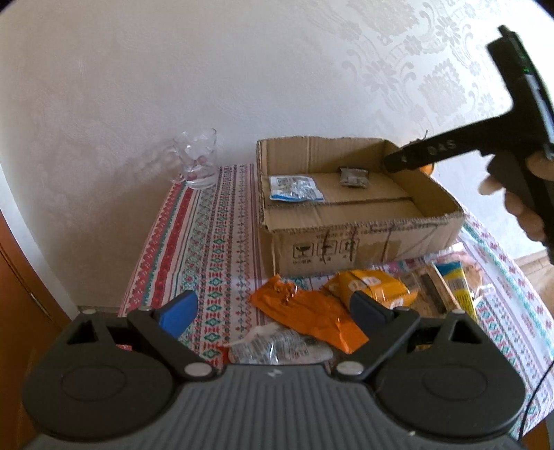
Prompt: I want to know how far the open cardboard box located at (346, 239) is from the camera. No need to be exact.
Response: 250 mm

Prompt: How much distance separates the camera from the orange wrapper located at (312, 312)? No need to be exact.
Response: 226 mm

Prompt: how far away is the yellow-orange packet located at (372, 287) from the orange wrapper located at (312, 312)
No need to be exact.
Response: 59 mm

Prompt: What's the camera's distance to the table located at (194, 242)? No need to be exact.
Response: 335 mm

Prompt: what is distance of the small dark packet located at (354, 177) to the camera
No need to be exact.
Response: 406 mm

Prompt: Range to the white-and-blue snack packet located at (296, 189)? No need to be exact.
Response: 374 mm

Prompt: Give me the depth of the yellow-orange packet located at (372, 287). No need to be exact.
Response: 218 mm

